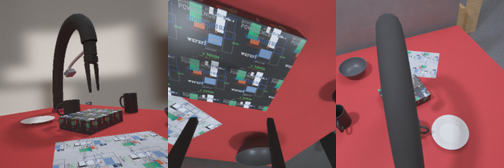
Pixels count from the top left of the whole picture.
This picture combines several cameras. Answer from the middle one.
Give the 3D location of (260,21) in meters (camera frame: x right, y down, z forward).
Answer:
(0.011, -0.079, 0.156)

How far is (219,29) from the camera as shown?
0.15 m

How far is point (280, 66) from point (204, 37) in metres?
0.11

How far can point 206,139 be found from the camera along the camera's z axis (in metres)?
0.41

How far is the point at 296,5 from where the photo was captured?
178 millimetres

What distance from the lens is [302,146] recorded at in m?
0.47

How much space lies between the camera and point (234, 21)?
0.15 m

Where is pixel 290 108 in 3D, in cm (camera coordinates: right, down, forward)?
(10.4, 6.6, 32.5)

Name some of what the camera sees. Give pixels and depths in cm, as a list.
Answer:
- bowl [254, 154]: 45.3 cm
- box [216, 52]: 17.1 cm

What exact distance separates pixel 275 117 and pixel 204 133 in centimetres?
22.6

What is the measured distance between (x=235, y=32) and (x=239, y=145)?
406 millimetres

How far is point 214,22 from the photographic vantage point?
147 mm

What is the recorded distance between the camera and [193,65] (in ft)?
0.60

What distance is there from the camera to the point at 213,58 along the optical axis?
176 mm
